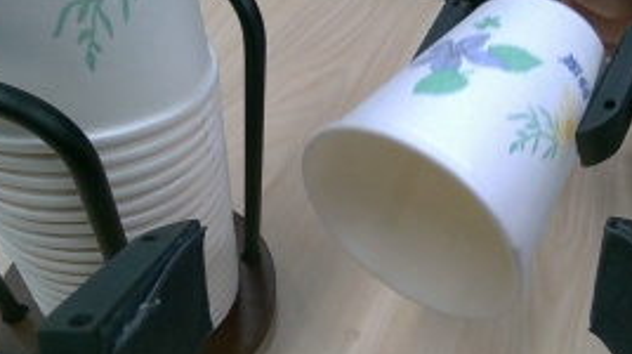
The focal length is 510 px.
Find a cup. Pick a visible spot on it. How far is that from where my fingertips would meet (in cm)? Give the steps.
Where the fingertips would meet: pixel (395, 248), depth: about 11.4 cm
Cup: pixel (437, 173), depth: about 11.4 cm
Ahead = object depth - fingertip depth = 11.4 - 11.4 = 0.0 cm
Right of the fingertips: about 0.9 cm
Down from the fingertips: about -1.7 cm
Straight-line distance = sqrt(ahead^2 + right^2 + down^2) = sqrt(0.0^2 + 0.9^2 + (-1.7)^2) = 1.9 cm
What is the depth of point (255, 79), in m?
0.160
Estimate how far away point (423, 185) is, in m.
0.122
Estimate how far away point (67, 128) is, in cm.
10.0
